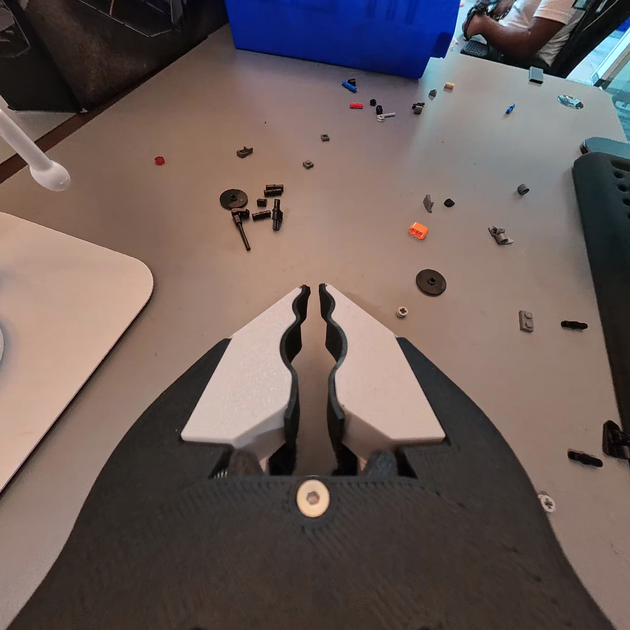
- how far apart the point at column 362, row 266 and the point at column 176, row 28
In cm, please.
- Approx. 40.5 centimetres.
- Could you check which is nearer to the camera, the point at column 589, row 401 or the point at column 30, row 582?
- The point at column 30, row 582.
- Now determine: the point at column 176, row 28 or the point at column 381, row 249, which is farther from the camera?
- The point at column 176, row 28.
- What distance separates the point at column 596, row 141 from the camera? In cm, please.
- Approx. 32.1 centimetres.
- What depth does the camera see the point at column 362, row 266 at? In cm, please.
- Approx. 21.4 centimetres.
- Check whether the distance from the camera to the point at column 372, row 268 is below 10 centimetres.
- No.
